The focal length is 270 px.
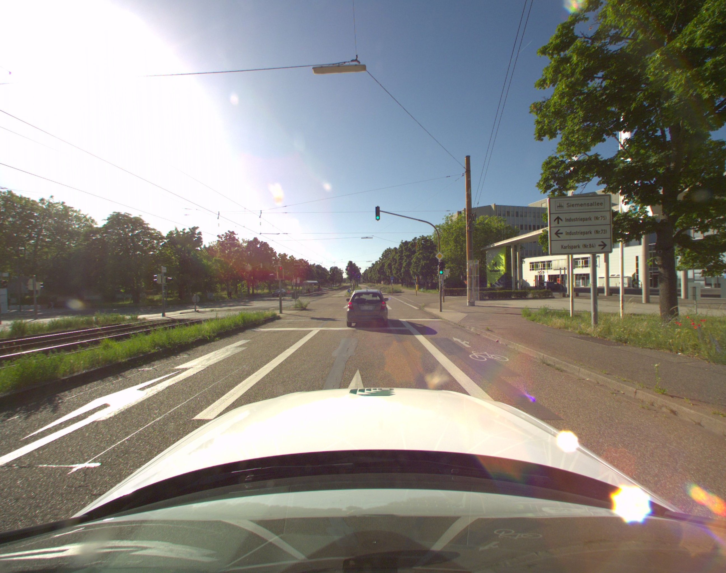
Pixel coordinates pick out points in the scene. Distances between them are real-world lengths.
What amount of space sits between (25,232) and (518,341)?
197ft

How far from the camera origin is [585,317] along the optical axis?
13.7 metres

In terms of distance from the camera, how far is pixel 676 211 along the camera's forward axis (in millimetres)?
8396

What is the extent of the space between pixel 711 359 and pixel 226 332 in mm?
12112

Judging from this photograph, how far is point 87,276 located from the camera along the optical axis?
112 ft

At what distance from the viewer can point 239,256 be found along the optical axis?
5564 centimetres

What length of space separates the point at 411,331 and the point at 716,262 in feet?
34.8

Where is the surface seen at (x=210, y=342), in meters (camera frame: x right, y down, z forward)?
(-4.70, 1.71, 8.12)

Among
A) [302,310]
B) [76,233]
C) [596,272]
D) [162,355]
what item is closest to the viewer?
[162,355]

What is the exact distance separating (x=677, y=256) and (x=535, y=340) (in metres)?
7.82

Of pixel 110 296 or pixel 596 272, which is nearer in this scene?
pixel 110 296

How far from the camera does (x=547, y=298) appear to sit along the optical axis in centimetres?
2953

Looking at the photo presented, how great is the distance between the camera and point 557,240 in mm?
8476

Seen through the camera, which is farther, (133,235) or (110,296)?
(110,296)

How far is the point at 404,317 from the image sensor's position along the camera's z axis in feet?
47.4

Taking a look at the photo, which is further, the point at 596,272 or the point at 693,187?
the point at 596,272

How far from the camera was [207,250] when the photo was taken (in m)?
44.9

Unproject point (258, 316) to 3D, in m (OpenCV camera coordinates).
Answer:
(-5.04, 1.43, 12.51)

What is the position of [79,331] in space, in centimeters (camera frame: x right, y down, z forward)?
(-1179, 191, 1112)

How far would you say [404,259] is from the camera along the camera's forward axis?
2587 inches

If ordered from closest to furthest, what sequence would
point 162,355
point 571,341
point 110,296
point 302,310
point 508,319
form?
point 162,355
point 571,341
point 508,319
point 302,310
point 110,296

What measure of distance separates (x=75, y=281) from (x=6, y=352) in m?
44.2

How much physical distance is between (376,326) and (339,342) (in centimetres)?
331
